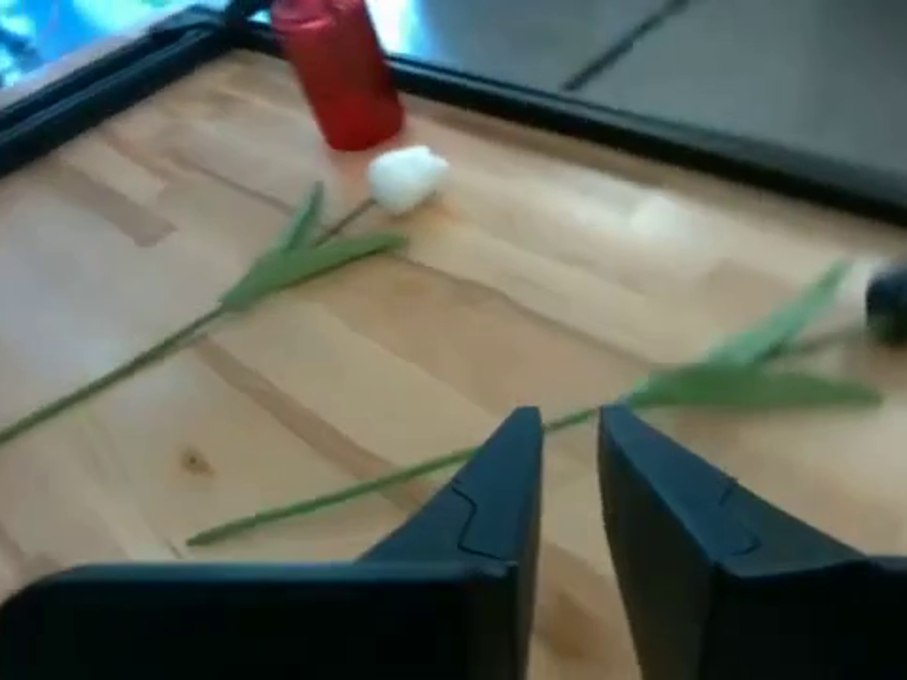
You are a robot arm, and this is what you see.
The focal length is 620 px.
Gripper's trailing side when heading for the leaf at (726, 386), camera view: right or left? left
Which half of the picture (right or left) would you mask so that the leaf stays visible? left
